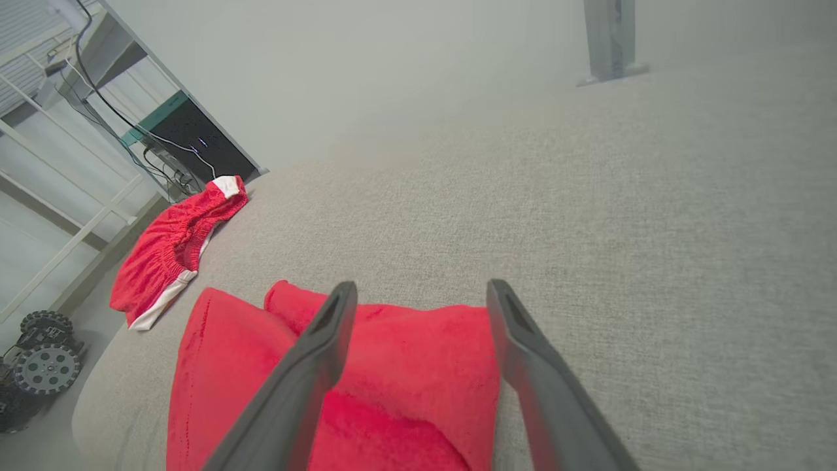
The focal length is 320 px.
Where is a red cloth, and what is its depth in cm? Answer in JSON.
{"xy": [410, 401], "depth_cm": 14.5}
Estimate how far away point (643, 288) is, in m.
0.154
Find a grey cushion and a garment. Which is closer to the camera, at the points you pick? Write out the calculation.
Grey cushion: at (632, 193), depth ≈ 18.9 cm
Garment: at (158, 270), depth ≈ 40.2 cm
Comparison: 18.9 < 40.2
Answer: grey cushion
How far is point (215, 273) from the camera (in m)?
0.386
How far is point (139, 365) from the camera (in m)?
0.352
